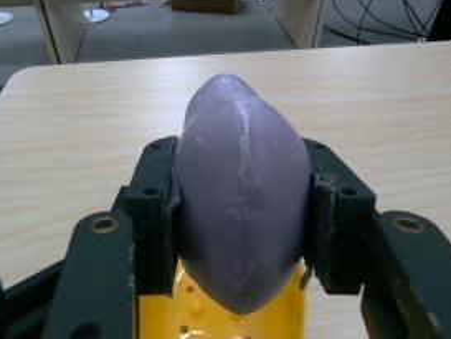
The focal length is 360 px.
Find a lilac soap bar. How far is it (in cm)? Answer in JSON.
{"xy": [242, 161], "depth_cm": 7.2}
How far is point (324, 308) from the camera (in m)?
0.20
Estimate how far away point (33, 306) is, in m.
0.06
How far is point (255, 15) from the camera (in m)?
2.66
